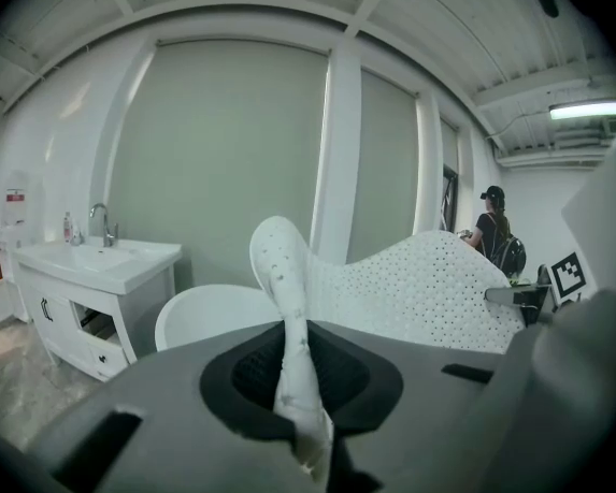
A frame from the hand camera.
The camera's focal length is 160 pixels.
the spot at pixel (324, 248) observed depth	40 in
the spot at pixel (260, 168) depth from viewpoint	38 in
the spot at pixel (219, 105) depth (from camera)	32 in
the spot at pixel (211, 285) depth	29 in
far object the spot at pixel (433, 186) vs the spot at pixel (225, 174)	The spot at pixel (433, 186)
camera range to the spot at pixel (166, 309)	17 in
